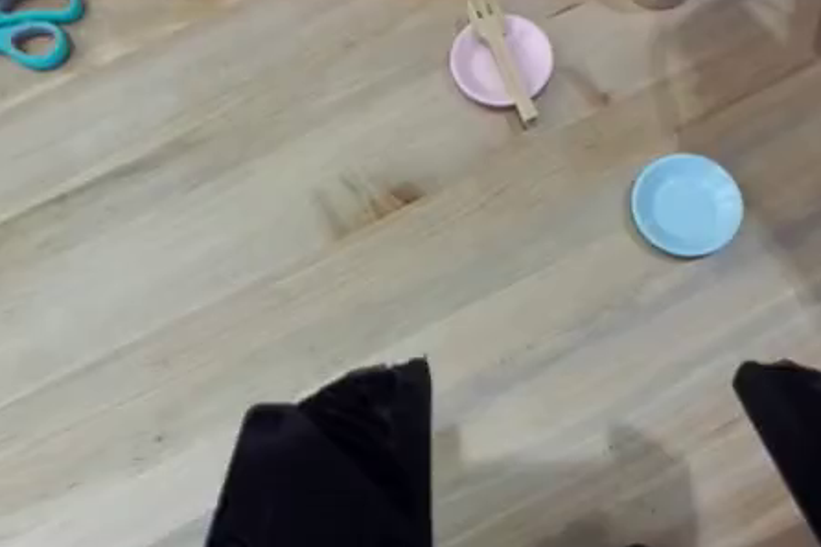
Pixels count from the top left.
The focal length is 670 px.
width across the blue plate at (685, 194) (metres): 0.079
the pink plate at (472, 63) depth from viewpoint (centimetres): 52.7
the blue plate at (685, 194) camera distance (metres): 0.495
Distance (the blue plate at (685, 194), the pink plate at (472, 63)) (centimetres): 19.3
